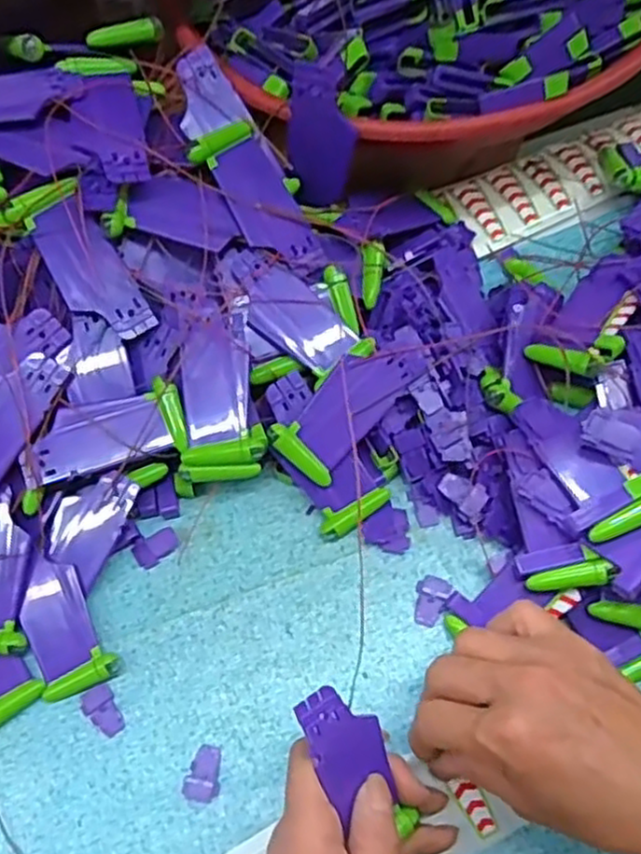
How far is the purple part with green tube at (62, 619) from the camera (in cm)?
38.5
